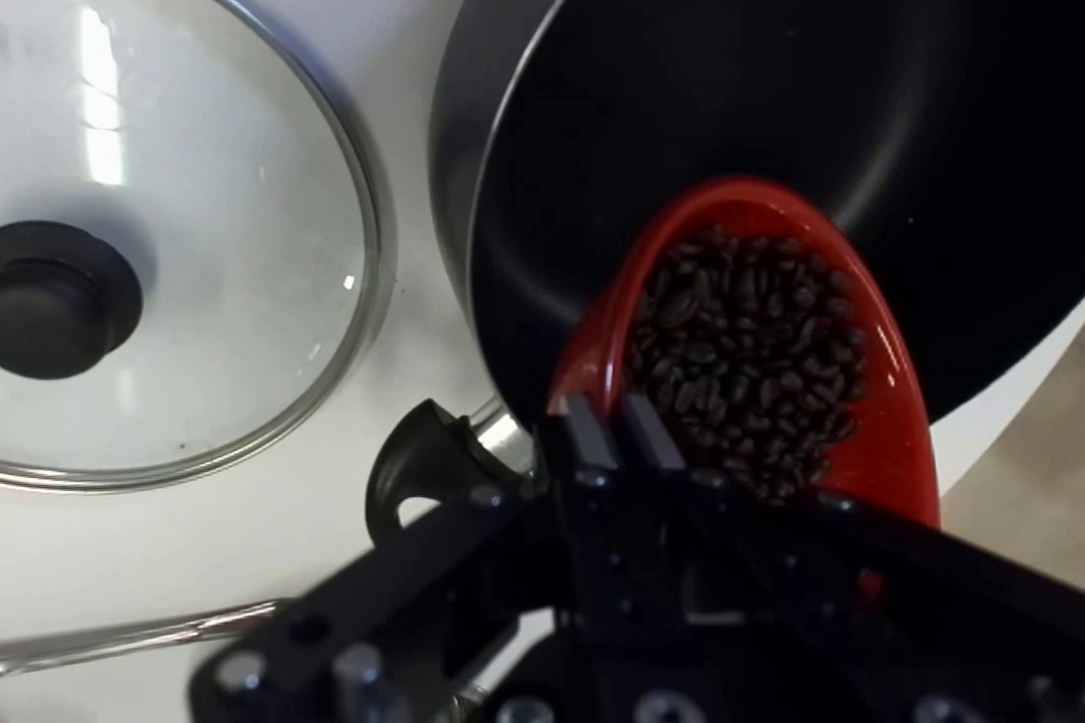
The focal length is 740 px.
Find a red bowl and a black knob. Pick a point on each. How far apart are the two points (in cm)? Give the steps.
Red bowl: at (884, 463), depth ≈ 23.2 cm
Black knob: at (49, 284), depth ≈ 24.7 cm
Gap in the image plane ≈ 27.7 cm
Depth gap = 24.7 − 23.2 = 1.5 cm
Total distance = √(gap in the image plane² + depth gap²) = √(27.7² + 1.5²) = 27.7 cm
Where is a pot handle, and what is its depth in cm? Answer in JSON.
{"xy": [447, 453], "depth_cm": 26.4}
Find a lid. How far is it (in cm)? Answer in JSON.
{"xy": [102, 227], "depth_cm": 29.0}
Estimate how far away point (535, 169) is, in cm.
31.5
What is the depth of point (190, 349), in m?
0.332
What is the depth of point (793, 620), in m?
0.089
